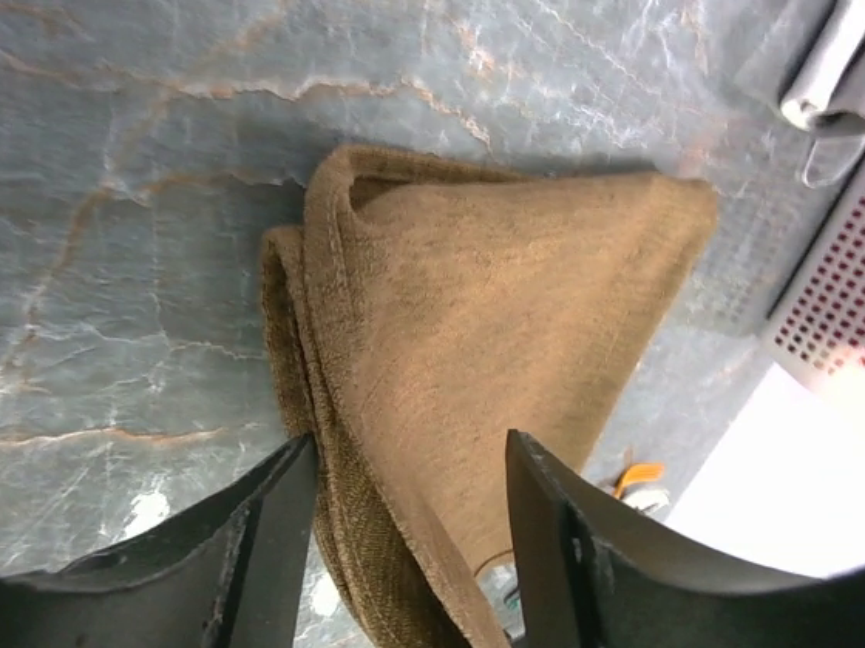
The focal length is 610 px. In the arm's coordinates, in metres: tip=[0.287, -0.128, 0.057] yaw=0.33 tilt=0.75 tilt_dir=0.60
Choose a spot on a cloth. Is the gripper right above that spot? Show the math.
Cloth: pixel (454, 304)
Where the gripper would land: (289, 350)
Error right in the image ≈ 0.051 m
Error up in the image ≈ 0.001 m
Image right, in the arm's axes = (cos(yaw), sin(yaw)) = (cos(0.33), sin(0.33)) = (0.946, 0.324)
Image up, in the arm's axes = (-sin(yaw), cos(yaw)) = (-0.324, 0.946)
Move = error right × image right + error up × image up = 0.051 × (0.946, 0.324) + 0.001 × (-0.324, 0.946) = (0.048, 0.017) m
Goal = tip + move = (0.287, -0.128) + (0.048, 0.017) = (0.335, -0.111) m
Distance to move = √(0.048² + 0.017²) = 0.051 m
Lined up (within 0.02 m)? 0.051 ≥ 0.02, so no
